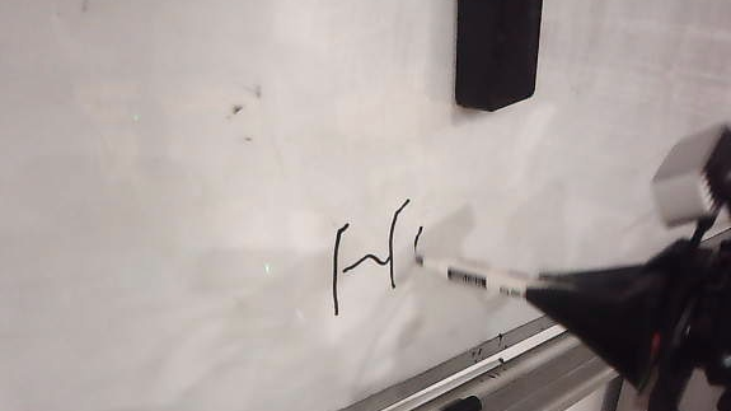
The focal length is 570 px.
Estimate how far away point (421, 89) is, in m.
0.36
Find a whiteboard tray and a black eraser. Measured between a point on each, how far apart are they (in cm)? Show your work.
Whiteboard tray: at (515, 398), depth ≈ 50.7 cm
Black eraser: at (498, 36), depth ≈ 34.7 cm
Offset across the image ≈ 25.8 cm
Depth offset = 50.7 − 34.7 = 16.0 cm
Total distance = √(offset across the image² + depth offset²) = √(25.8² + 16.0²) = 30.4 cm
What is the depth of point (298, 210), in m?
0.34
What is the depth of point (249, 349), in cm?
35.3
